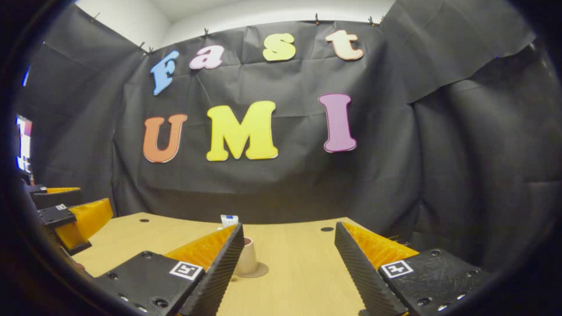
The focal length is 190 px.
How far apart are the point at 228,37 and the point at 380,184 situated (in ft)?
4.546

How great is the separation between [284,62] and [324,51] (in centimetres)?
25.7

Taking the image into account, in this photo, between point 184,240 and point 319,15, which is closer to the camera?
point 184,240

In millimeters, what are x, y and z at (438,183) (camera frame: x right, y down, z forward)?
(687, 147, 594)

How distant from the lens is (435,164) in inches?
24.29

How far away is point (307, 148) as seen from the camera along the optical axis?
0.816m

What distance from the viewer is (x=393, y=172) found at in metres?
0.748

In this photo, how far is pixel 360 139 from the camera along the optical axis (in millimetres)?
793

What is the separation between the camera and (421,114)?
68.3cm

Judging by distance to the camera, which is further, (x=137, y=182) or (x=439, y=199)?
(x=137, y=182)

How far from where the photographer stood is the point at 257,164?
84.2cm

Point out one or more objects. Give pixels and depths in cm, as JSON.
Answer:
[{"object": "round tan coaster", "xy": [260, 271], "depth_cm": 38.6}, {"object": "wooden desk", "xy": [294, 276], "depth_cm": 35.3}]

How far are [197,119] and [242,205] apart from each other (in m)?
0.550

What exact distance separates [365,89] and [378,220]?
28.81 inches

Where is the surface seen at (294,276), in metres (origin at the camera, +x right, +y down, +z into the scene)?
(0.026, 0.321, 0.353)

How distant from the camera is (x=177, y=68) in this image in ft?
3.258

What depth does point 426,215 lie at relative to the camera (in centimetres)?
63.9
